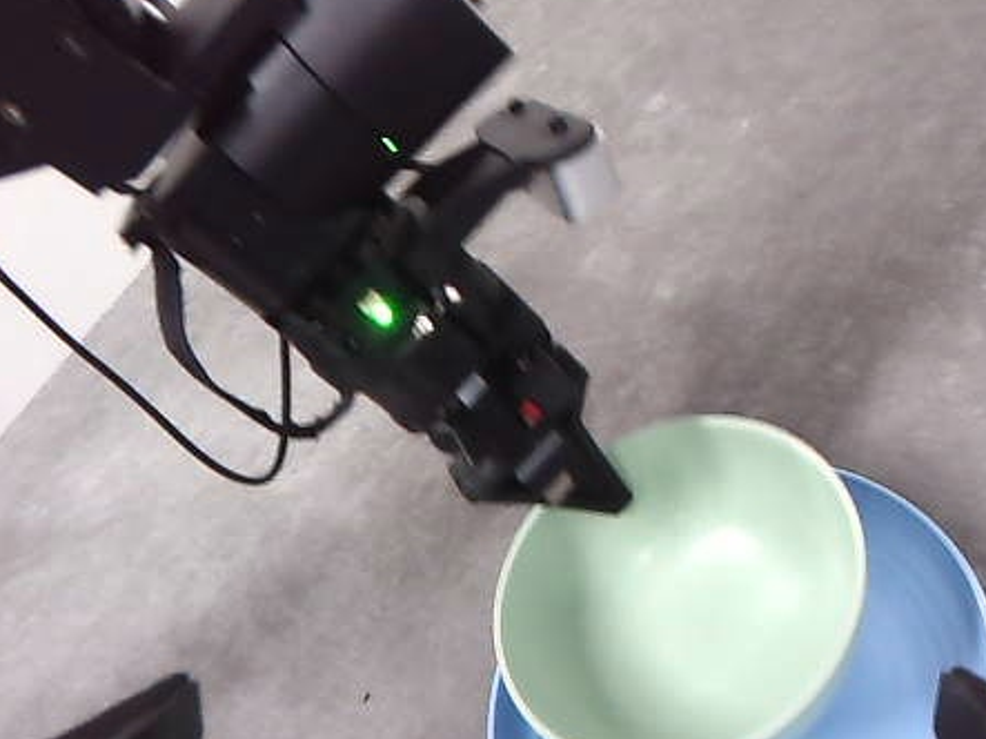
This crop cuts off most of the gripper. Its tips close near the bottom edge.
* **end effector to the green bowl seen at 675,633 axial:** 24.0 centimeters
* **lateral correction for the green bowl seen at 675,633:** right
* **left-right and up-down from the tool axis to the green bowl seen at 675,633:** 4.2 centimeters to the right; 13.4 centimeters down
